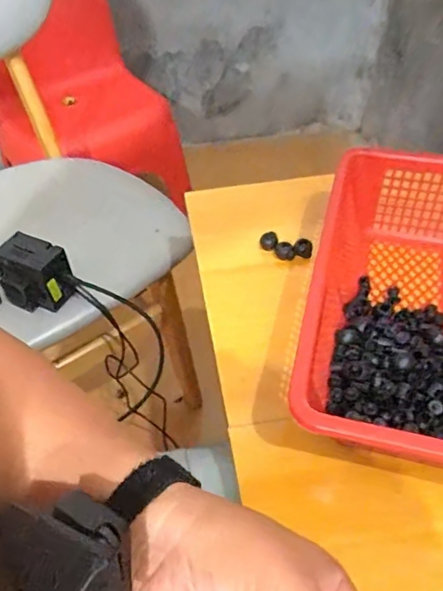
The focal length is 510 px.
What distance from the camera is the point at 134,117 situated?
1170 millimetres

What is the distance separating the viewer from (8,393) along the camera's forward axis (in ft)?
0.868

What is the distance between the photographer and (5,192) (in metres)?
0.828

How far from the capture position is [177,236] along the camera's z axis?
0.692 m

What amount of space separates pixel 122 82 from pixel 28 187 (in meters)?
0.465

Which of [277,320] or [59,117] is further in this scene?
[59,117]

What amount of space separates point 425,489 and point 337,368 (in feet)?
0.315

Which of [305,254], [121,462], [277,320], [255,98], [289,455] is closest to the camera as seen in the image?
[121,462]

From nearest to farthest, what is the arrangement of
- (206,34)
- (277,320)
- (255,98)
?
(277,320), (206,34), (255,98)

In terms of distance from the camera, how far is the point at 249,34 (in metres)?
1.341

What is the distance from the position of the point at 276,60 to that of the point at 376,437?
1.361m

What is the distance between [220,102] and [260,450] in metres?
1.330

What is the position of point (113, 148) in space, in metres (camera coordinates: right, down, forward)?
(-0.254, -0.339, 1.181)

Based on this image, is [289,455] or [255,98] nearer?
[289,455]

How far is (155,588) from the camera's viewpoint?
0.209 meters

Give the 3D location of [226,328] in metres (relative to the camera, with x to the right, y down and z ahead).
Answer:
(0.003, 0.029, 0.443)

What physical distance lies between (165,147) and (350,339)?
2.966 ft

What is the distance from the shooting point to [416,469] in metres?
0.349

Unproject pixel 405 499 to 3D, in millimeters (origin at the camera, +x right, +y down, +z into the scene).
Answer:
(120, 134, 337)

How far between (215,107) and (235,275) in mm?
1138

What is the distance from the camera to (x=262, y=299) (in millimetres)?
466

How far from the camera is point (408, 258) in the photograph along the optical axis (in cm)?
48.9

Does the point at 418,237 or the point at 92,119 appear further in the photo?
the point at 92,119
